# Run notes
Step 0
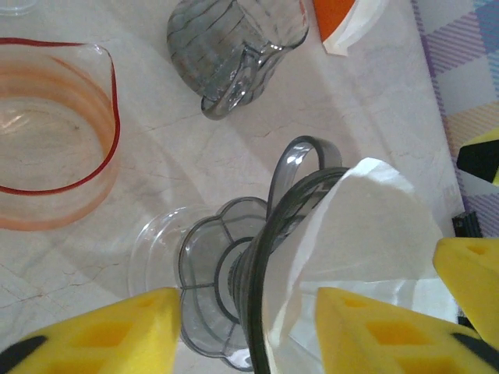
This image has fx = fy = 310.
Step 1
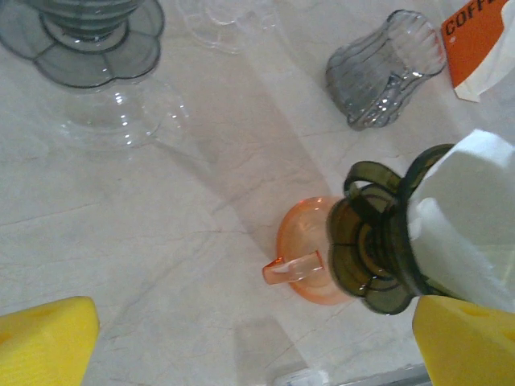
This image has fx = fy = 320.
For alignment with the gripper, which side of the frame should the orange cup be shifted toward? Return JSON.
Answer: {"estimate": "left"}
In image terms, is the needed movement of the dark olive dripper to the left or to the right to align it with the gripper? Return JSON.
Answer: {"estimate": "left"}
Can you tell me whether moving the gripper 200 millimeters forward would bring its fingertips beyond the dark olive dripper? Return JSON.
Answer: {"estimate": true}
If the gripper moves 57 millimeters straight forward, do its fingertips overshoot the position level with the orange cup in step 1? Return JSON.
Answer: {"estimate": false}
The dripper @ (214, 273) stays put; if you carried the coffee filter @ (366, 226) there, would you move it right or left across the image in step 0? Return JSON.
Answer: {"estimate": "left"}
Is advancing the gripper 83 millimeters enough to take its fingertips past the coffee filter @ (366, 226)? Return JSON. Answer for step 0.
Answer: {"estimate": true}
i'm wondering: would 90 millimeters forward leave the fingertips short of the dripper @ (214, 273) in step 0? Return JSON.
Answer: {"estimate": false}
